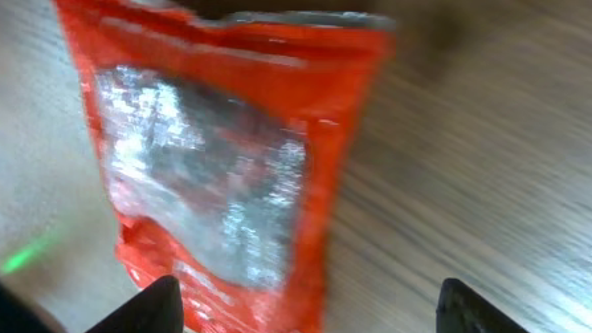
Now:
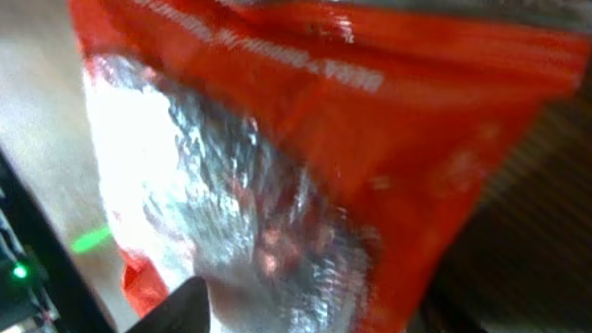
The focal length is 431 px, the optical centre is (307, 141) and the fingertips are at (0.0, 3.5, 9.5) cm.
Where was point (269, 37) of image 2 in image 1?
[232, 46]
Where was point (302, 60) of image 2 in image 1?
[256, 56]
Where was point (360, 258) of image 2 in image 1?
[303, 157]
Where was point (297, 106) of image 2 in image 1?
[257, 81]
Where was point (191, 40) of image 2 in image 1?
[178, 52]
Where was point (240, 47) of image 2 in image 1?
[213, 52]
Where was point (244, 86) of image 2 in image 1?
[220, 74]
